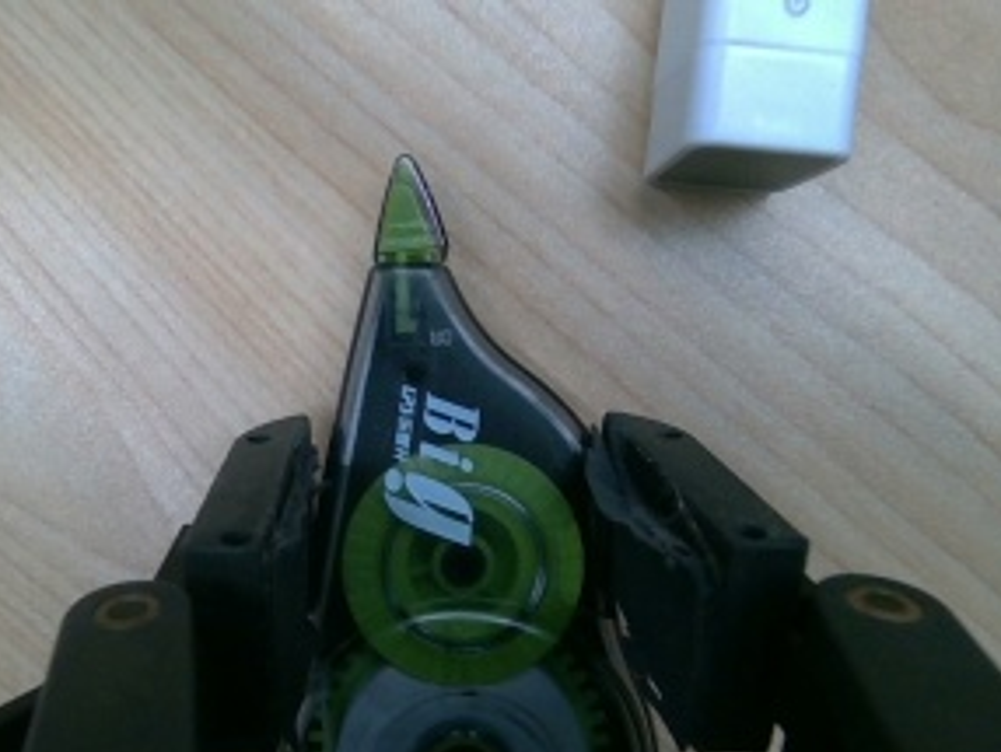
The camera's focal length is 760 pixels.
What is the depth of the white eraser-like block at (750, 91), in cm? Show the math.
Real span ~ 2.3 cm
Edge pixels: (657, 86), (856, 98)
Span in the image = sqrt((856 - 657)**2 + (98 - 86)**2) = 199 px
Distance = focal length * real span / span in the image = 760 * 2.3 / 199 = 8.8 cm
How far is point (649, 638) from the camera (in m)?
0.076
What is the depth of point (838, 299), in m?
0.109
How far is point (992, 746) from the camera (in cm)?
5.1
